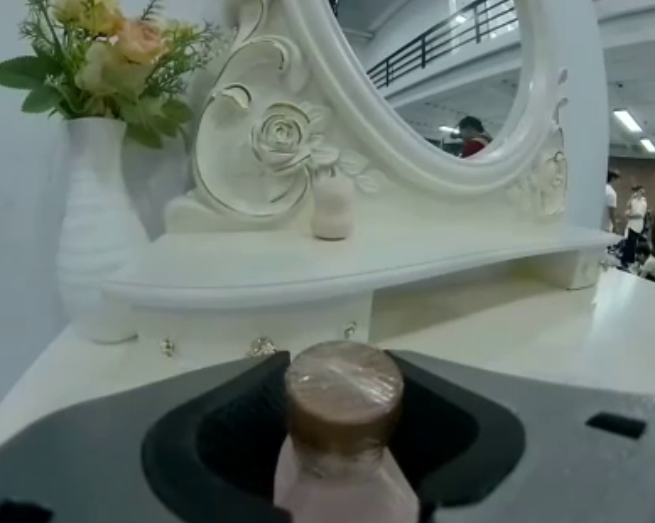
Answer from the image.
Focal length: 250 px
Tell me the distance from the camera to the point at [537, 154]. Answer in a sentence.

It's roughly 35.2 centimeters from the lens.

Guess how far the point at [370, 264] is from the lens. Tell me briefly.

Approximately 18.8 centimeters.

Would the point at [115, 267] be more than 9 centimeters from the camera in this shot? Return a boolean.

true

What is the distance between the point at [174, 297] and the point at [370, 264], measured point to point? Tell me briefly.

Best guess: 13.3 centimeters.

I want to know how far the point at [309, 378] is from the camera. Answer in a sentence.

That's 7.8 centimeters.

Checking: how far is the point at [541, 280] from my camera right now? Answer in a sentence.

It's roughly 36.9 centimeters from the lens.

Distance from camera to the point at [490, 345] minus distance to the point at [174, 297]: what is it? Answer in a sentence.

It's 9.9 centimeters deeper.

